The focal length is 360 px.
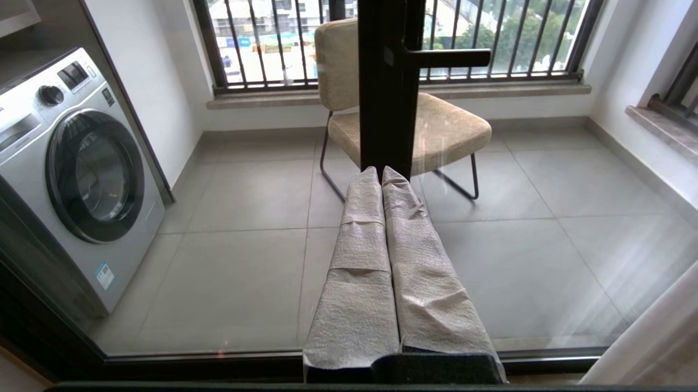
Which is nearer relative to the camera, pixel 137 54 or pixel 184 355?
pixel 184 355

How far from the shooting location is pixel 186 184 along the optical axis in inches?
77.17

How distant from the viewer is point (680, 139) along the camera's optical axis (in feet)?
5.399

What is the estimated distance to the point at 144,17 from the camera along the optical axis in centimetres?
167.1

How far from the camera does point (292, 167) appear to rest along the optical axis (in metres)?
2.031

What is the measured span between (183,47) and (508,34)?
72.24 inches

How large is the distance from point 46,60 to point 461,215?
1712 mm

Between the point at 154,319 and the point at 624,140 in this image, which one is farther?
the point at 624,140

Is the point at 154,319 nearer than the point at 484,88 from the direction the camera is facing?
Yes

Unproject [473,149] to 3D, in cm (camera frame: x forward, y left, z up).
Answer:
(152.4, -52.6, 23.8)

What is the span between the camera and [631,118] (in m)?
1.917

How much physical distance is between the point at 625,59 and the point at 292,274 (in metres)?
2.136

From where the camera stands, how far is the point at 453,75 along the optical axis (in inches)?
85.35

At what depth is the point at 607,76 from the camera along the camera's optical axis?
2.074 meters

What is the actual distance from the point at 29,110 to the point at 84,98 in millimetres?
221

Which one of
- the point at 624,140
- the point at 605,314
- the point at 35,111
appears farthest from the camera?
the point at 624,140

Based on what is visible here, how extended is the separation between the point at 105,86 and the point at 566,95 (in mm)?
2403

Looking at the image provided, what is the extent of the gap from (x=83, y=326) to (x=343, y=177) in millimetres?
1279

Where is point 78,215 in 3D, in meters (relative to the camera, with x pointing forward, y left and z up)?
(1.163, 0.899, -0.031)

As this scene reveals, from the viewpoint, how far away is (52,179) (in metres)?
1.066

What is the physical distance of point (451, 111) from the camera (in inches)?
65.71

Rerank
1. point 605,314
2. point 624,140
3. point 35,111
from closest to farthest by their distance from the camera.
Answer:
point 35,111 → point 605,314 → point 624,140

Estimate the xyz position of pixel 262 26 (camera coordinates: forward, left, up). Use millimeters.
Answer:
(1979, 498, 1006)
